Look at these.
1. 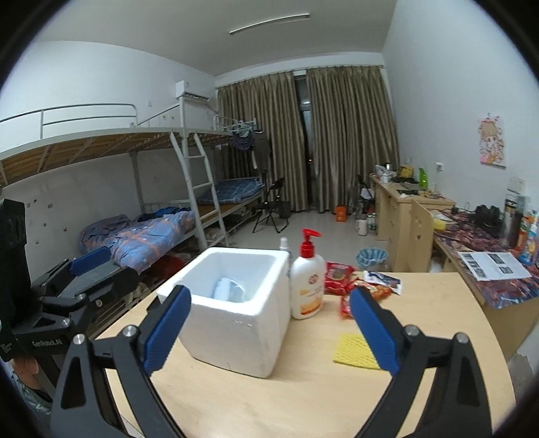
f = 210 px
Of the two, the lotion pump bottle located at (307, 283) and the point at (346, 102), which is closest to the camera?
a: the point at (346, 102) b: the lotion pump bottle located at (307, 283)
b
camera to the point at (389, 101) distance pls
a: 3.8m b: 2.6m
b
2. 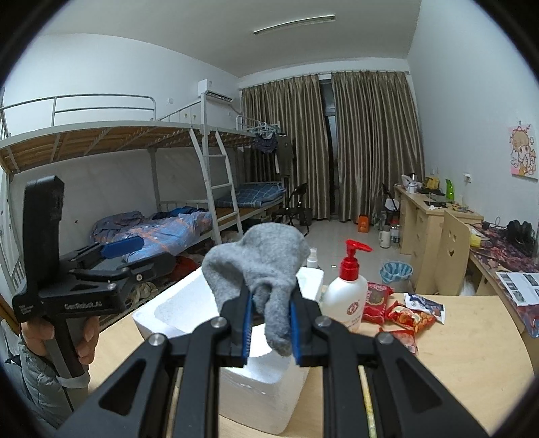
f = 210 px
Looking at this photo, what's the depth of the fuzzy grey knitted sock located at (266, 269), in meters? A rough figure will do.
0.1m
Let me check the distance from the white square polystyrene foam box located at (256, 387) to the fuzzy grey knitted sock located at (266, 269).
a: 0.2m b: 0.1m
b
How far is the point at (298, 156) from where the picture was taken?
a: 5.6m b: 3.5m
b
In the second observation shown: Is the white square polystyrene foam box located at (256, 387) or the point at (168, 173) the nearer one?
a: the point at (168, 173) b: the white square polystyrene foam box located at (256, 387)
b
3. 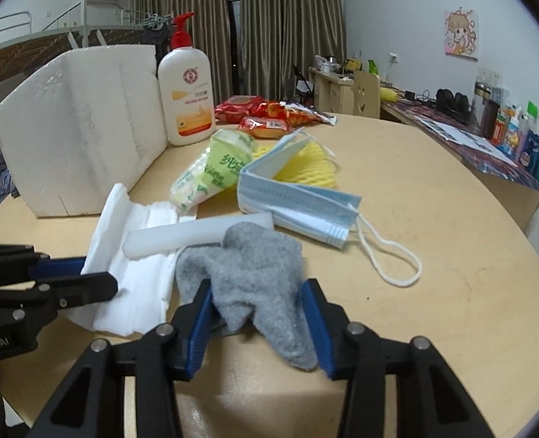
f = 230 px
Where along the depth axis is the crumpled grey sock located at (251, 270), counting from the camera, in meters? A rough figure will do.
0.1m
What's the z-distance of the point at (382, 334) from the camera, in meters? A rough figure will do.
0.1m
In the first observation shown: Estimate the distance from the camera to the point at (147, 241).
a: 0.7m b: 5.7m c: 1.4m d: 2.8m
c
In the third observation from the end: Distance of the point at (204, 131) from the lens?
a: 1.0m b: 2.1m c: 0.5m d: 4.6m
b
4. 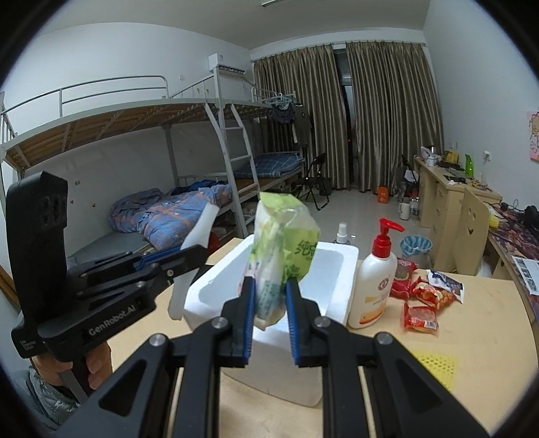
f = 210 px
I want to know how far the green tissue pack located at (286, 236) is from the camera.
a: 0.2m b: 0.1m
b
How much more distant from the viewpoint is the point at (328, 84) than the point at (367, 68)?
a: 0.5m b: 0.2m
a
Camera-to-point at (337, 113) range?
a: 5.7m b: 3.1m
b
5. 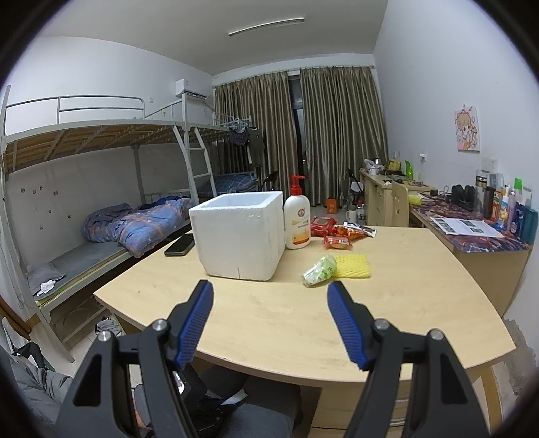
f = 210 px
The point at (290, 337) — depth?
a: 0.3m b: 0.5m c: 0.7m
a
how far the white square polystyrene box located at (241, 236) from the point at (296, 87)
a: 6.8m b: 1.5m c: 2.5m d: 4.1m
d
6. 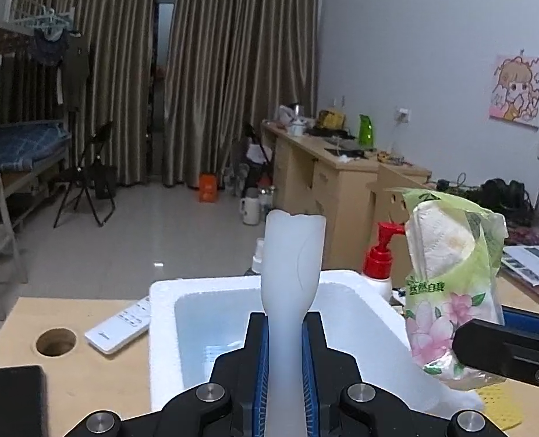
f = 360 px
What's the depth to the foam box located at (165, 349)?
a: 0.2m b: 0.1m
a
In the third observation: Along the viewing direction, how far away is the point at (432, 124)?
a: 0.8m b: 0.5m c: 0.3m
b
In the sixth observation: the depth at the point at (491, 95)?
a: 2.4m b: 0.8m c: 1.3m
c
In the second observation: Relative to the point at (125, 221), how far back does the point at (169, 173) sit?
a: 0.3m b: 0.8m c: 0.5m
b
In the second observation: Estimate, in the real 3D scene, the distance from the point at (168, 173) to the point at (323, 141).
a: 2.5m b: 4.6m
a
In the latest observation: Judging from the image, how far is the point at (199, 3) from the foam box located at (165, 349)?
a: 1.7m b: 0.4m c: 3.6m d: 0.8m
c
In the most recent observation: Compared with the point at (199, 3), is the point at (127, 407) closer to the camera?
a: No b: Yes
b
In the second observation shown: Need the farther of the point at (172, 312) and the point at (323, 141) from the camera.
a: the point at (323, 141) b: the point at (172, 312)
a
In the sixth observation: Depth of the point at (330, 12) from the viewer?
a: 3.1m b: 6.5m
a
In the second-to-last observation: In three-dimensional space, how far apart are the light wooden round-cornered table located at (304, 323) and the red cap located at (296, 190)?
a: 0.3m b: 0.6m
a
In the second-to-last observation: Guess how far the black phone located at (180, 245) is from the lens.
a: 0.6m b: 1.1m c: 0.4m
a
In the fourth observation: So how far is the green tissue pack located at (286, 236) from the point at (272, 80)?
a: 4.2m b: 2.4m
a
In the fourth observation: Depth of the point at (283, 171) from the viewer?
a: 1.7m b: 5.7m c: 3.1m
c
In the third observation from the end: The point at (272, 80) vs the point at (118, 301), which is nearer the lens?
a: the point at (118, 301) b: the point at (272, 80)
a
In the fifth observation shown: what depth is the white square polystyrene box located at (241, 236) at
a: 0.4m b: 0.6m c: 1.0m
a
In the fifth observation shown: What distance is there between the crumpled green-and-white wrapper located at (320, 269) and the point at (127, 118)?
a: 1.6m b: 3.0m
b
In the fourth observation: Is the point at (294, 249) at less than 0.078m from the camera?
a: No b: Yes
a
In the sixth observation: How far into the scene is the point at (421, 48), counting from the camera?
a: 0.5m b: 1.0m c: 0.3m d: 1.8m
d
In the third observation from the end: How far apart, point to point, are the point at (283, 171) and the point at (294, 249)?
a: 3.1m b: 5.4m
a
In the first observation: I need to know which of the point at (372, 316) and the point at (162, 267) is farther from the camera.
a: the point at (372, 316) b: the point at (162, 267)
b
